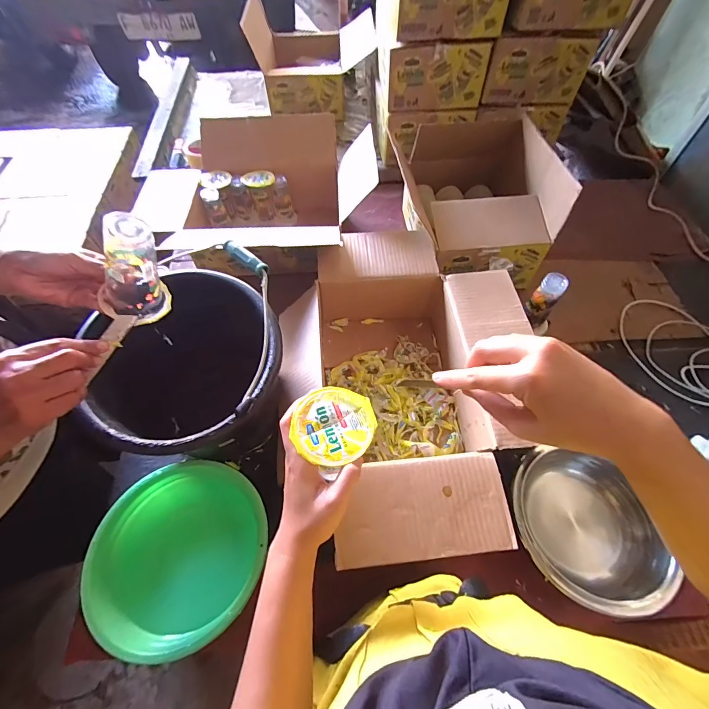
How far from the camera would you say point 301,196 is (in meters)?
0.929

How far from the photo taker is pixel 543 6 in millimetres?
744

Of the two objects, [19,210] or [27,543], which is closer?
[27,543]

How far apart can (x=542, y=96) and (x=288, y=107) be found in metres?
0.734

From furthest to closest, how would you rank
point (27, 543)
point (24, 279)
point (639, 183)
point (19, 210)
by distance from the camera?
point (19, 210) → point (27, 543) → point (639, 183) → point (24, 279)

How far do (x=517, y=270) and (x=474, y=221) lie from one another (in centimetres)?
14.1

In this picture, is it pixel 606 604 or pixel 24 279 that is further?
pixel 606 604

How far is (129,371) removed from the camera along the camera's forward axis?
0.483 metres

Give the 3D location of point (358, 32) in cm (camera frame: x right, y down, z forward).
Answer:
(1.2, -102.6, 112.3)

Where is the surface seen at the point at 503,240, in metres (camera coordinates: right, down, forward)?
(0.304, -0.233, 0.719)

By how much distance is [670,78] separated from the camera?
4.881 feet

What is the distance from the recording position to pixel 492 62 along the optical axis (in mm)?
833

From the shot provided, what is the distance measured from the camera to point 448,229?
0.710m

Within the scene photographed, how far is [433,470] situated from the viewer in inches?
18.71

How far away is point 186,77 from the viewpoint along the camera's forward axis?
1277mm

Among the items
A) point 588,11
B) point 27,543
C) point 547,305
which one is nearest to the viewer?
point 547,305

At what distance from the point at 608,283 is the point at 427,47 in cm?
69.6

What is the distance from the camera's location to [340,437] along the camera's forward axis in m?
0.307

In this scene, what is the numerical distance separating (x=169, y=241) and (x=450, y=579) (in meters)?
0.700

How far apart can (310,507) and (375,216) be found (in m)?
0.827

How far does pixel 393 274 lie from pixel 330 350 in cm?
19.3

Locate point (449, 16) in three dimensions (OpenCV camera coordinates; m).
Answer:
(0.204, -0.728, 0.758)
